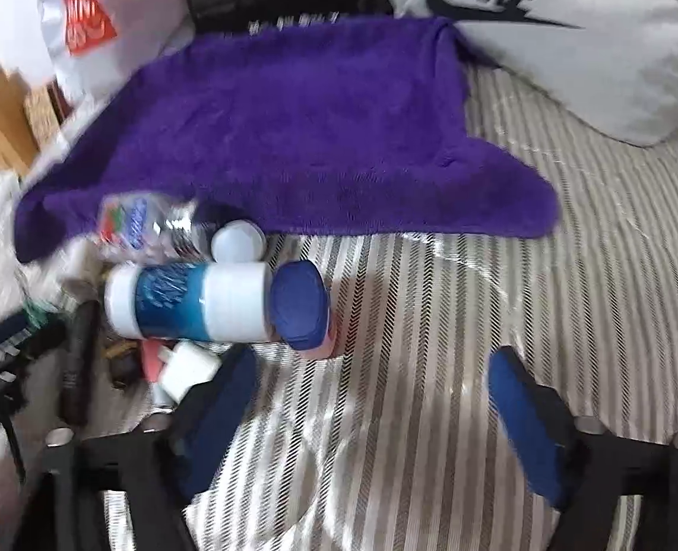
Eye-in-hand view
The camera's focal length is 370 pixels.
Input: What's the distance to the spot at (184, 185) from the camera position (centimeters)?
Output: 18 cm.
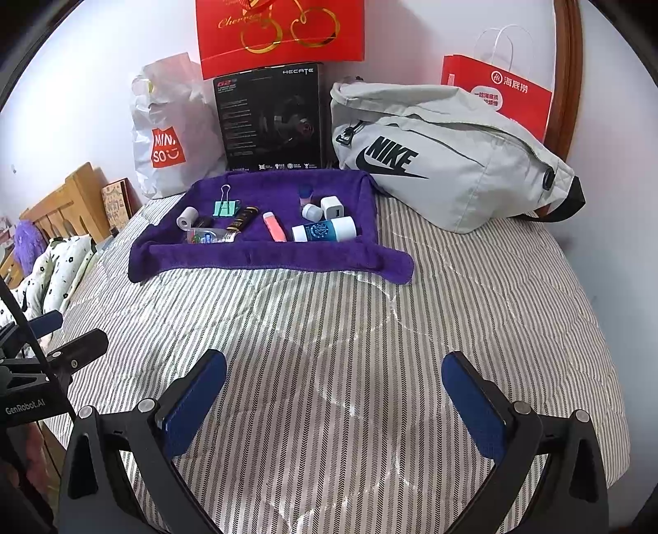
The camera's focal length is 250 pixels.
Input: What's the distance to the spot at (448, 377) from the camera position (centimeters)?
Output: 10 cm.
